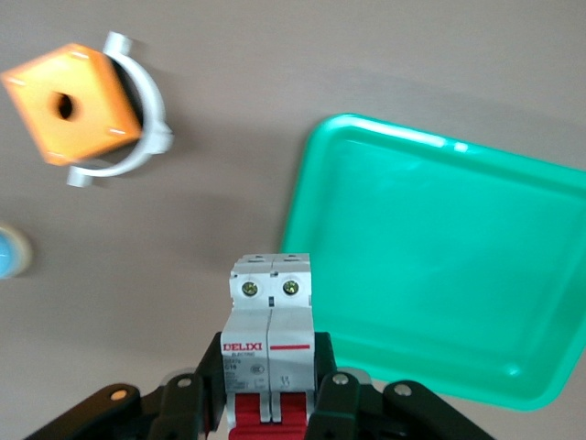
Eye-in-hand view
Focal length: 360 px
1. For this image, determine the depth of the circuit breaker at (270, 343). Use centimeters. Round it. Just the number.
14
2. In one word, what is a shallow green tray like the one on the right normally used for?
Holding
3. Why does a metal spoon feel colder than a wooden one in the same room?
Metal conducts heat away from your hand faster than wood does.
4. If I'm looking through this camera, how far away is the spot at pixel (379, 237) (centimeters)? Round it. Just the number.
37
5. How far does the spot at pixel (385, 422) lie from the point of view of this shot (centimeters)? Round it. Just the number.
10
6. For this image, determine the depth of the spot at pixel (370, 123). Use centimeters. Round it. Just the number.
32
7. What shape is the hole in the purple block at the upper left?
Round, but the block is orange
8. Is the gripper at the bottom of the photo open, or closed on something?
Closed on an object
